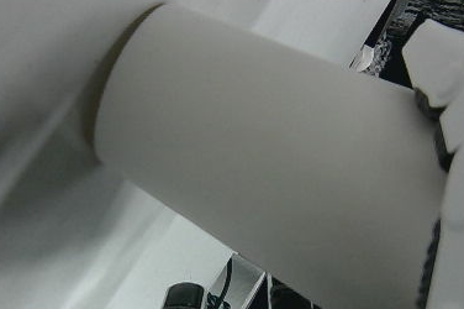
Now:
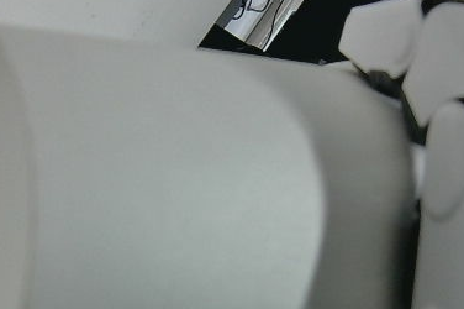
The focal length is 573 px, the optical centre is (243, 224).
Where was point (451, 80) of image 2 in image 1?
moved
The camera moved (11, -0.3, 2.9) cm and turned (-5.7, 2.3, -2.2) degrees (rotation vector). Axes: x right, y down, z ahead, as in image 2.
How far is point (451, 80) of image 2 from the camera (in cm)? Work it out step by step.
Match in image 1: it moved, so can't triangulate
Estimated depth ≈ 9.5 cm
